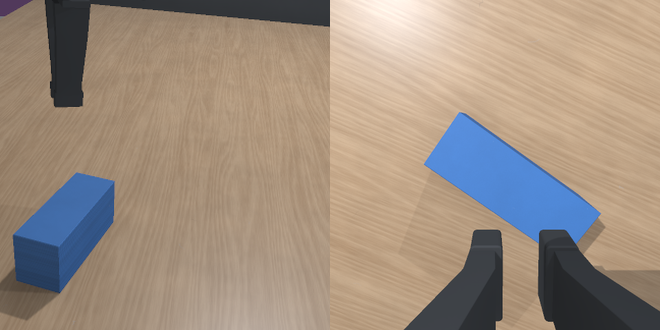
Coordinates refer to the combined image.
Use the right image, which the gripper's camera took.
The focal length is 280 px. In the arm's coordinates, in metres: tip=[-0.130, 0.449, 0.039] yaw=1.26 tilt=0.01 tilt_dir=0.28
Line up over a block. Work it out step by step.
Block: pixel (508, 181)
Spot straight below the gripper: (503, 188)
Gap right in the image ≈ 0.004 m
Gap up in the image ≈ 0.005 m
Image right, in the arm's axes = (cos(yaw), sin(yaw)) = (cos(1.26), sin(1.26)) = (0.306, 0.952)
Image up, in the arm's axes = (-sin(yaw), cos(yaw)) = (-0.952, 0.306)
Move = gap right × image right + gap up × image up = 0.004 × (0.306, 0.952) + 0.005 × (-0.952, 0.306) = (-0.004, 0.005) m
Target = tip + move = (-0.130, 0.449) + (-0.004, 0.005) = (-0.134, 0.454) m
Length of the move = √((-0.004)² + 0.005²) = 0.006 m
Lined up already (within 0.02 m)? 0.006 < 0.02, so yes
